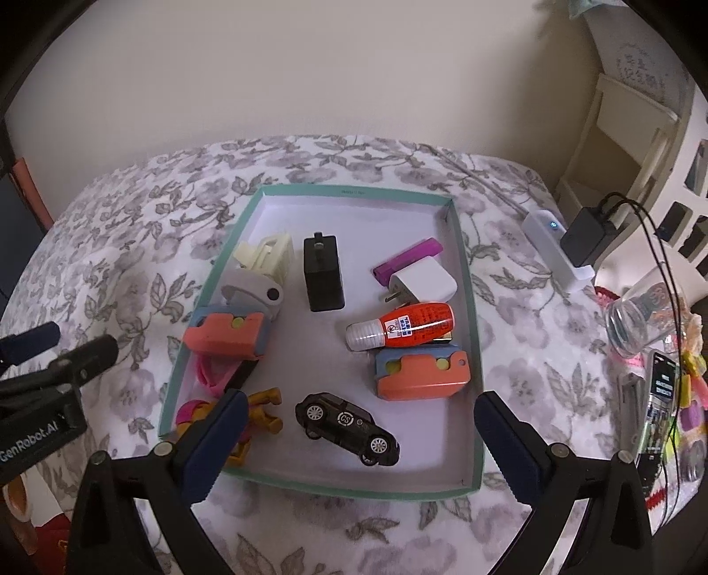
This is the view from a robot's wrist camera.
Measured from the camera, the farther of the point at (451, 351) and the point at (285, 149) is the point at (285, 149).
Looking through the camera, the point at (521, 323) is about 235 mm away.
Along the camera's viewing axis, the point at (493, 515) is 146 mm out.
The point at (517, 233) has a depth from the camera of 305 mm.
